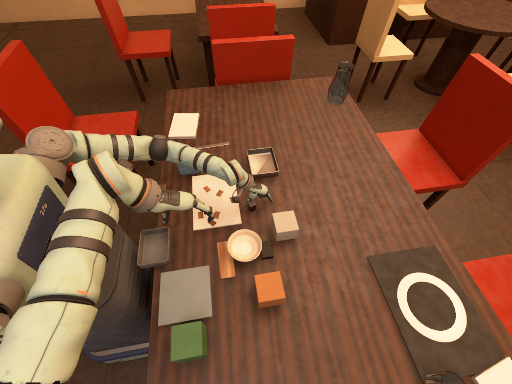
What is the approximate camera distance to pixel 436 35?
12.004ft

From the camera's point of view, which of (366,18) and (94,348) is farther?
(366,18)

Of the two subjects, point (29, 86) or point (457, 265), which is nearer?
point (457, 265)

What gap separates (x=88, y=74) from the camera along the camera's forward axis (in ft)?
9.867

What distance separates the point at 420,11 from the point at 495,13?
34.91 inches

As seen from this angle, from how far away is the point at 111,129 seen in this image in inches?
65.68

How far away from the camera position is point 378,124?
2.516 meters

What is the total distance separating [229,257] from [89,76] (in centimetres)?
327.8

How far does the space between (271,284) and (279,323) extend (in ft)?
0.408

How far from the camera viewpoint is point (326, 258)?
2.848ft

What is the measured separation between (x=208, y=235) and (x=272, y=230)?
0.237m

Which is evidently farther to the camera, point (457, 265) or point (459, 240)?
point (459, 240)

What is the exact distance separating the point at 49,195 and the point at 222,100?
100.1 cm

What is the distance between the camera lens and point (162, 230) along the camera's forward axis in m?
0.905

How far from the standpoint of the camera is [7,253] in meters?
0.484

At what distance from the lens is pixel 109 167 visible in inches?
14.77

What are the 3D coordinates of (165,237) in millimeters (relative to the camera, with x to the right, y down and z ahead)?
(-329, 165, 905)

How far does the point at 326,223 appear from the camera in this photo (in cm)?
94.9

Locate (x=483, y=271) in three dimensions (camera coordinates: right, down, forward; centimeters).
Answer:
(103.3, 36.1, 113.0)

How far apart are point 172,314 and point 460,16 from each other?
3.223m

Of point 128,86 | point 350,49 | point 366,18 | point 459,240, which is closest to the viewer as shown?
point 459,240

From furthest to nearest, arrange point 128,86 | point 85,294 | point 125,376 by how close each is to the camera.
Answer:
point 128,86, point 125,376, point 85,294

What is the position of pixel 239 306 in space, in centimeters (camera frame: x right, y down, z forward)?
(-5.1, 35.6, 77.4)
